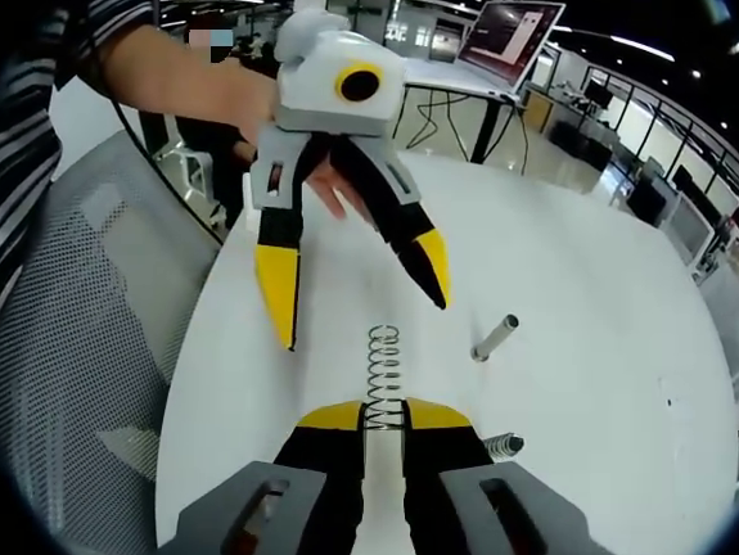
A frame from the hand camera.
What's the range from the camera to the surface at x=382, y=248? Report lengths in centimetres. 28.8 cm
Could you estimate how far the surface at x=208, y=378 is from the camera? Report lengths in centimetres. 17.9 cm
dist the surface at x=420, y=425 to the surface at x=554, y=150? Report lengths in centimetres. 479.2 cm
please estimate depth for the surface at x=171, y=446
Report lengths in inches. 5.3 in
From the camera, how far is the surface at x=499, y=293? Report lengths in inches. 10.3 in
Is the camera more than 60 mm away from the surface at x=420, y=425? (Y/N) Y
